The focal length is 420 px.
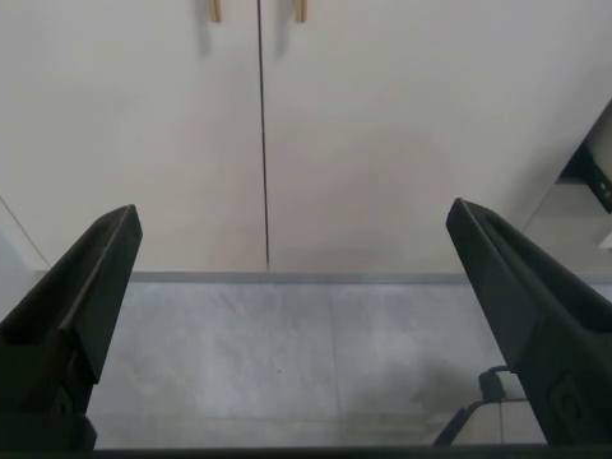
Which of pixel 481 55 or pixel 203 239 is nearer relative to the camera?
pixel 481 55

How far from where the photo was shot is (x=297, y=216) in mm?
629

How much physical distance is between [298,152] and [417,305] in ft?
1.451

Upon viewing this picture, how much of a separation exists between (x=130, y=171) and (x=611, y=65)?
576 mm

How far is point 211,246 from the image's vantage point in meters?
0.673

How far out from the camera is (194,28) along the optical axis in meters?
0.411

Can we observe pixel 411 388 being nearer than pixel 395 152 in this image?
No

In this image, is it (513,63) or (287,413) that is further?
(287,413)

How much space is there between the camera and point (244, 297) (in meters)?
0.813

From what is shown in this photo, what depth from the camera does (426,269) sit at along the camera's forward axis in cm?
75.0

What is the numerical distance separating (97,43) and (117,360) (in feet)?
1.744

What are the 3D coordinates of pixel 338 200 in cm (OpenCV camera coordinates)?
(4.4, -4.1, 61.0)

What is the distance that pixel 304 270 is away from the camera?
2.415 ft

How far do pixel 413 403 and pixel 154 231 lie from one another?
1.664ft

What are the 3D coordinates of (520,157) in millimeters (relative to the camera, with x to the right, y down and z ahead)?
(276, -93, 568)

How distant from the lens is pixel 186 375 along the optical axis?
701 mm

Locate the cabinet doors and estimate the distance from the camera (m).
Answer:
[369, 129], 0.519 m

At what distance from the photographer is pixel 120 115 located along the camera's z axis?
47.9 cm
